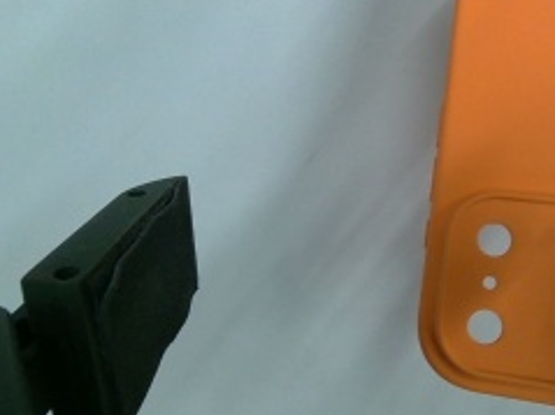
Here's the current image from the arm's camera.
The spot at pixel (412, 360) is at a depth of 18.3cm.
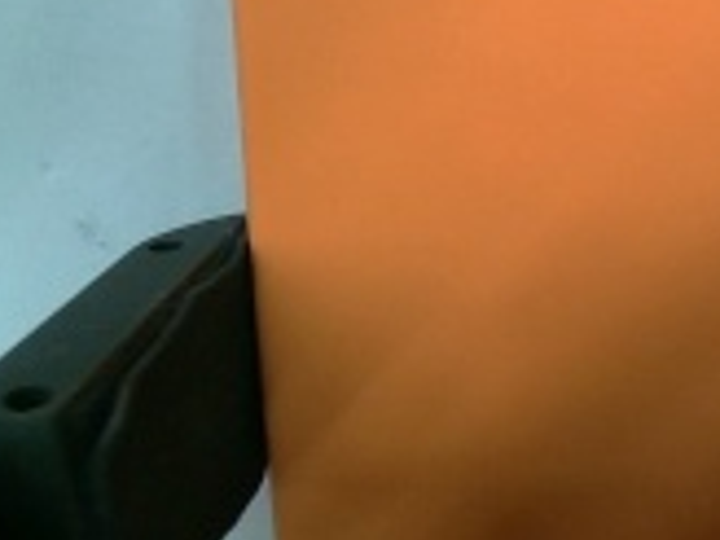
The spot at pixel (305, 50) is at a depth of 8.1cm.
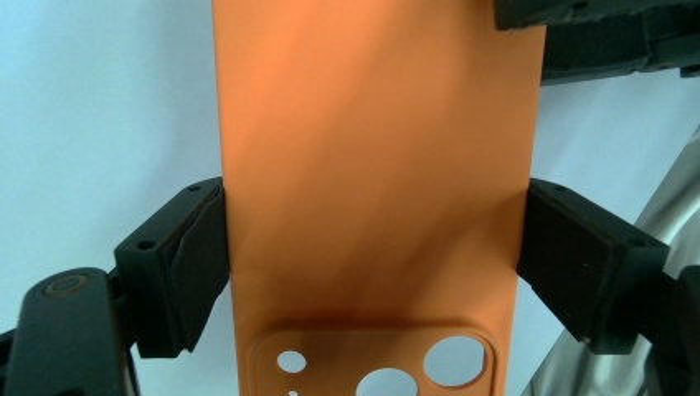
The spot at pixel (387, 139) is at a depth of 7.7cm.
